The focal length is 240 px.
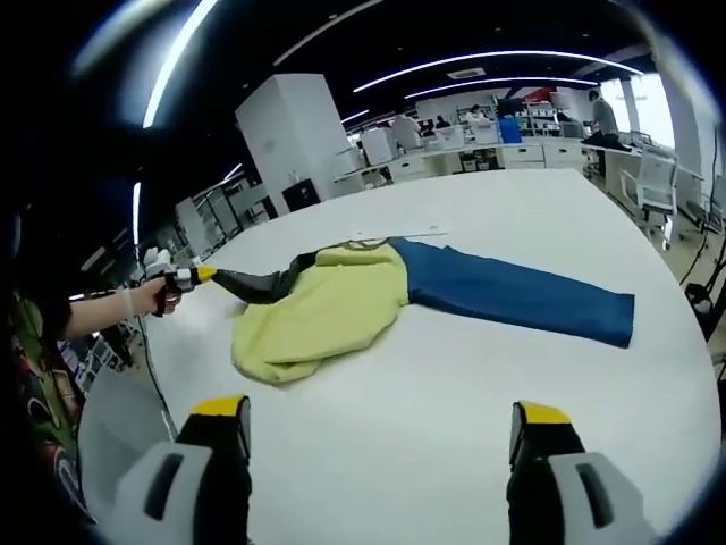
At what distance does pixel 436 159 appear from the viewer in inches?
92.98

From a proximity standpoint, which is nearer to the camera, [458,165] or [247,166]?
[247,166]

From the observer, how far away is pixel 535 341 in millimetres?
202

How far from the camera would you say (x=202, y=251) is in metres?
4.624

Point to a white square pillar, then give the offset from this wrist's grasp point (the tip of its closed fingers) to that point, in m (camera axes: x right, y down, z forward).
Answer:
(284,131), offset (-1.213, -2.113, 2.293)

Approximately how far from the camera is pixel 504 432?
15.0 centimetres

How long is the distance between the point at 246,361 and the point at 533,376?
1.179 ft

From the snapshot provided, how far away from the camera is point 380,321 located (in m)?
0.297

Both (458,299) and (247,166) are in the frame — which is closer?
(458,299)

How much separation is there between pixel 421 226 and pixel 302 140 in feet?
9.175

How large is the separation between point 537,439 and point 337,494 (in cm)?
17.6

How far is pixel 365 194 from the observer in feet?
3.382

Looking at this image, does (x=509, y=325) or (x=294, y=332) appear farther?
(x=294, y=332)

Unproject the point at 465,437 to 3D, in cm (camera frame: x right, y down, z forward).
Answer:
(7.3, 12.1, 16.0)

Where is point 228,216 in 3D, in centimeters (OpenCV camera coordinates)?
(-369.6, -184.1, 491.7)

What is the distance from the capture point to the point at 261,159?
2.808 metres

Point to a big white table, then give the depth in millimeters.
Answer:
(477,386), 194 millimeters

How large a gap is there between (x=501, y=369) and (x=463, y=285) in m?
0.139

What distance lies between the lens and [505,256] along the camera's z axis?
337 millimetres
